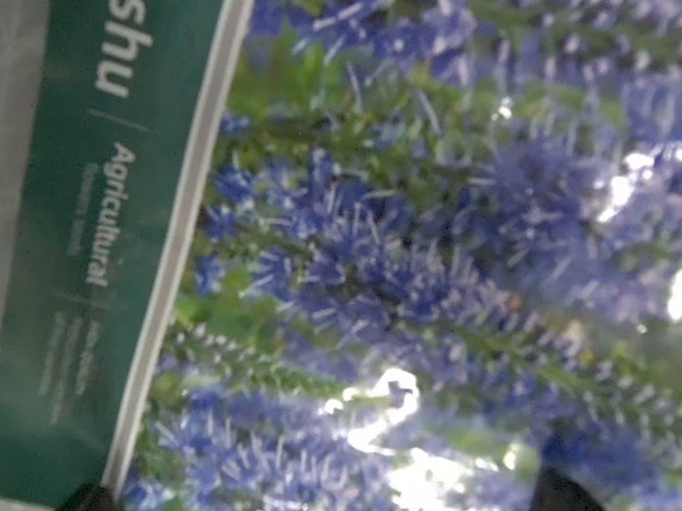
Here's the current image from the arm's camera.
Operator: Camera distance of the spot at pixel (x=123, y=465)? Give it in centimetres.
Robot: 10.5 centimetres
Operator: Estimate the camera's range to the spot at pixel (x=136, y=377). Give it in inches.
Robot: 3.8 inches
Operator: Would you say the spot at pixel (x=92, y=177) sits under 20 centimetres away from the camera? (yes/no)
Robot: Yes
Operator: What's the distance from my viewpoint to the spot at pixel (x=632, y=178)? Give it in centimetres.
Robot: 8.0 centimetres
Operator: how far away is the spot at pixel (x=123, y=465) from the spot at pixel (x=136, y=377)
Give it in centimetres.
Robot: 1.9 centimetres
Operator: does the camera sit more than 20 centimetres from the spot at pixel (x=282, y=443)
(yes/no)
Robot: No
